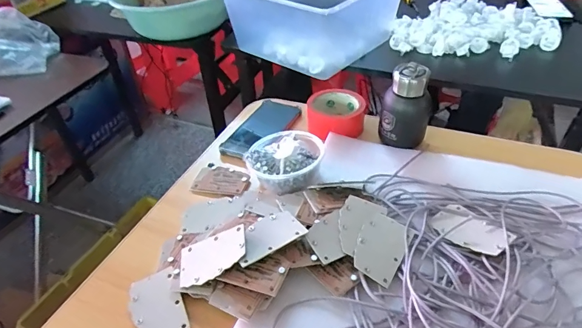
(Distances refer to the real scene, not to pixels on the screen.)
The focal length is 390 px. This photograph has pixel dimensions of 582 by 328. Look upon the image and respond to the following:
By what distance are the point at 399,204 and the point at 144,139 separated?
5.140 feet

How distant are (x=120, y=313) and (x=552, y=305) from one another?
47.9 centimetres

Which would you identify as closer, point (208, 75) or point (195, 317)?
point (195, 317)

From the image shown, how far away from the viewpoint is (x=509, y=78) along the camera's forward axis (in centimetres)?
81.3

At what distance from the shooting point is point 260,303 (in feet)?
1.374

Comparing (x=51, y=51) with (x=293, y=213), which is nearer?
(x=293, y=213)

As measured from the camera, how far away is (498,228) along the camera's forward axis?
0.463 metres

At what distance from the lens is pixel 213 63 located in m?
1.067

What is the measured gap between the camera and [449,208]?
1.664 ft

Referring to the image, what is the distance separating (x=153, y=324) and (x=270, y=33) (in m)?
0.596

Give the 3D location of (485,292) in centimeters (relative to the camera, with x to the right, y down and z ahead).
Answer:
(20.8, 13.7, 41.7)

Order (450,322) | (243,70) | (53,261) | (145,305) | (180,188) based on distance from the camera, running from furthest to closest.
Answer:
1. (53,261)
2. (243,70)
3. (180,188)
4. (145,305)
5. (450,322)

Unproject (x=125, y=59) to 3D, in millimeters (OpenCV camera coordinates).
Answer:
(-782, -492, 1852)

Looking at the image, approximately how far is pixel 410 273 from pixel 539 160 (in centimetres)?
31.7

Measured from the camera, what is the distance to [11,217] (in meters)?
1.355

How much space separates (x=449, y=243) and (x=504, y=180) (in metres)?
0.157

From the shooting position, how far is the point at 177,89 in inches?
73.86

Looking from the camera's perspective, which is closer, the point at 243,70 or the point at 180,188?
the point at 180,188

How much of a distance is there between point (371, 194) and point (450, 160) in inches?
5.69

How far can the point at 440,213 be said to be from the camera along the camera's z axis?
19.75 inches

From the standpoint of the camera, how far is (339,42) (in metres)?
0.741

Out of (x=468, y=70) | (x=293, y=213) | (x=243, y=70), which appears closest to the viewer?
(x=293, y=213)

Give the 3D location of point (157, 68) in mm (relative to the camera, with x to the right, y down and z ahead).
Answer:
(-612, -439, 1800)
